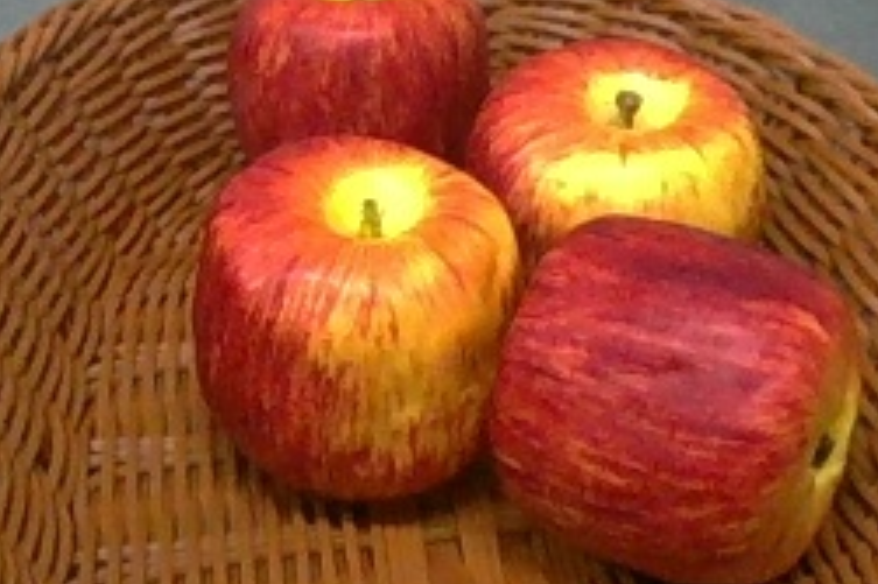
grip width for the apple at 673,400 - 6.8 centimetres
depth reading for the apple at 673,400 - 24.2 centimetres
